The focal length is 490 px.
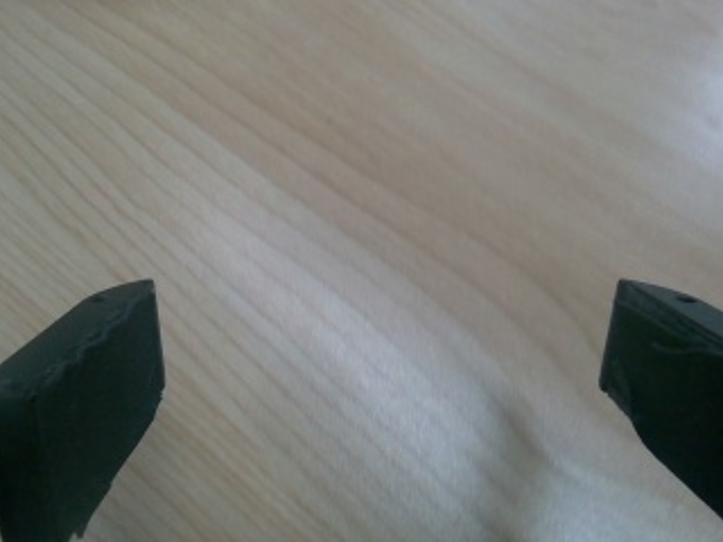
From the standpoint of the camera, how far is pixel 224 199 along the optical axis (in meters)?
0.150

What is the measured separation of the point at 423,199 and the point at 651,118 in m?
0.091

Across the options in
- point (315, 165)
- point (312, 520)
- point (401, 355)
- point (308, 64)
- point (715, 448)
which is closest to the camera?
point (715, 448)

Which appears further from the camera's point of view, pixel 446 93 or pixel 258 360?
pixel 446 93

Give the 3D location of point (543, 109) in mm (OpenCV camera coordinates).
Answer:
(64, -57, 176)

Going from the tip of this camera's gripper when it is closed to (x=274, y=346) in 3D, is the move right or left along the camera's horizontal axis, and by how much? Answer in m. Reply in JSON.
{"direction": "left", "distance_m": 0.026}

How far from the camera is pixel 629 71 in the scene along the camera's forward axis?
189 millimetres

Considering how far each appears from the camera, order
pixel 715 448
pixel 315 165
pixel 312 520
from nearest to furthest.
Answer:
pixel 715 448, pixel 312 520, pixel 315 165

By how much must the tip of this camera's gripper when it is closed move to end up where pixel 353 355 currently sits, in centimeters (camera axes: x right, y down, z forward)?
(-0.5, 1.4, 1.5)

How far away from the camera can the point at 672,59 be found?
0.634 ft

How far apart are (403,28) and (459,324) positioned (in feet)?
0.422

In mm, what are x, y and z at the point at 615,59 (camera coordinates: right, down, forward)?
(97, -81, 192)

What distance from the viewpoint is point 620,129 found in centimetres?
17.3

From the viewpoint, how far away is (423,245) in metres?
0.146

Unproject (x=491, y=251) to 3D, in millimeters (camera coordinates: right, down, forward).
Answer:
(38, -6, 145)

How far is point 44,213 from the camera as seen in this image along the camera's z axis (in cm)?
14.5

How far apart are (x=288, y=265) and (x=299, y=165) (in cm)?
3.7

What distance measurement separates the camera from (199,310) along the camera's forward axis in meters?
0.132

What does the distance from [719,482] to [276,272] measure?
10.5cm

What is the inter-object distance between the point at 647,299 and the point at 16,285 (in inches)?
6.03

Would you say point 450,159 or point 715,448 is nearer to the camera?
point 715,448

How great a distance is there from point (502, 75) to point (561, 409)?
123 mm

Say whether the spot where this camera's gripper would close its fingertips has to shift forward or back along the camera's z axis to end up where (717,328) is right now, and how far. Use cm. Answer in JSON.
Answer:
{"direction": "back", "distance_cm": 3.8}

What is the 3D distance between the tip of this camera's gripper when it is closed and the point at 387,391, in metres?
0.025

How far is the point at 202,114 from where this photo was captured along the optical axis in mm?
169

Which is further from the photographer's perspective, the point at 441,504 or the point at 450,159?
the point at 450,159

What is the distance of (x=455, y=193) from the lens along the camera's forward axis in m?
0.156
